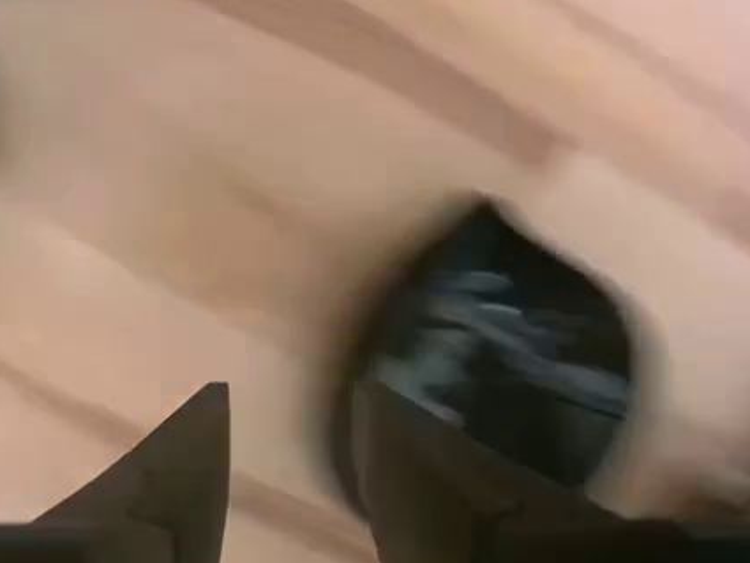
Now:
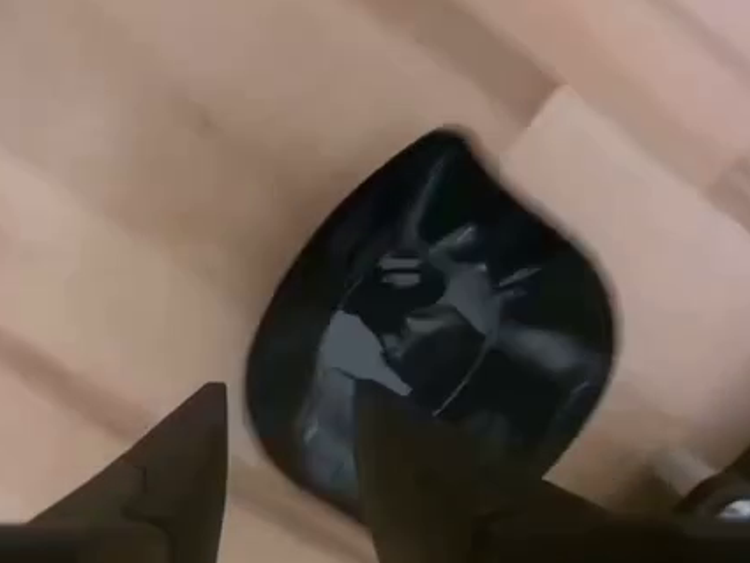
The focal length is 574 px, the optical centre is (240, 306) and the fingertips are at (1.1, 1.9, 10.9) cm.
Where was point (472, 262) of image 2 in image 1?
[508, 308]
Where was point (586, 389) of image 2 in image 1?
[628, 415]
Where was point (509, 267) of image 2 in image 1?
[541, 309]
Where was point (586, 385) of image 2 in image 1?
[628, 412]
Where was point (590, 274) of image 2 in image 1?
[623, 313]
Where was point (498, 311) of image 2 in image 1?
[535, 349]
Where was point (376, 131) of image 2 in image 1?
[403, 187]
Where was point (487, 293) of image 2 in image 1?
[524, 334]
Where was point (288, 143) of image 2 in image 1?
[322, 202]
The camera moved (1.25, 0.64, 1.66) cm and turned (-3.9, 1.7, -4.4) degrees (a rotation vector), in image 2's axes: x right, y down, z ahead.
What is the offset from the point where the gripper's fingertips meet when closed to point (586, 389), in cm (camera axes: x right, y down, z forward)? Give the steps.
Match in image 1: (628, 415)
Lens distortion: small, but the shift is too small to rely on once the turn is undone
Depth by eye ≈ 14.4 cm
Right of the camera = (x − centre x) × depth ÷ focal length = (586 − 240) × 14.4 ÷ 574 = 8.7 cm
Down from the camera = (y − centre y) × depth ÷ focal length = (389 − 306) × 14.4 ÷ 574 = 2.1 cm
Offset = (right, down, depth) − fingertips = (8.7, 2.1, 14.4) − (1.1, 1.9, 10.9) = (7.6, 0.2, 3.5) cm
Between the fingers? no
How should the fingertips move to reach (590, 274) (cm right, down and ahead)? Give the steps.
Match in image 1: (623, 313)
Lens distortion: small
Corrected for the turn = (623, 313) rotated by (3.9, -1.7, 4.4) degrees = (599, 302)
Parallax in y = 302 − 274 = 28 px
Pixels from centre = 302 − 306 = -4 px
Depth = (focal length × move down − pixels from centre × move ahead) ÷ parallax = (574 × 0.64 − (-4) × 1.66) ÷ 28 = (367.36 − (-6.64)) ÷ 28 = 374 ÷ 28 = 13.4 cm
Right of the camera = (x − centre x) × depth ÷ focal length = (590 − 240) × 13.4 ÷ 574 = 8.2 cm
Down from the camera = (y − centre y) × depth ÷ focal length = (274 − 306) × 13.4 ÷ 574 = -0.7 cm
Offset = (right, down, depth) − fingertips = (8.2, -0.7, 13.4) − (1.1, 1.9, 10.9) = (7.1, -2.6, 2.5) cm
Between the fingers? no
